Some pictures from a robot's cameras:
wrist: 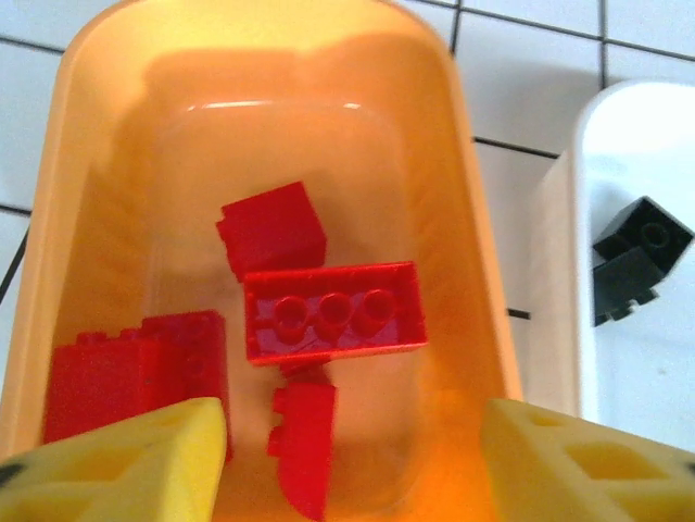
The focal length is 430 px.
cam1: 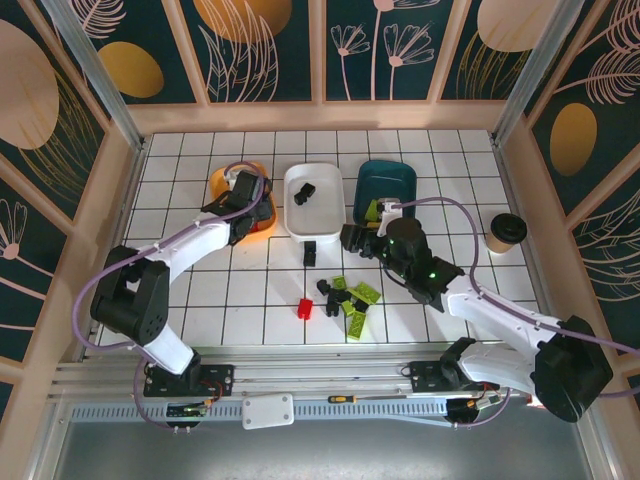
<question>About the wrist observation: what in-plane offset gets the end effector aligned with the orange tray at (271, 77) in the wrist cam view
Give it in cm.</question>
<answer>4.2 centimetres left, 5.9 centimetres up</answer>
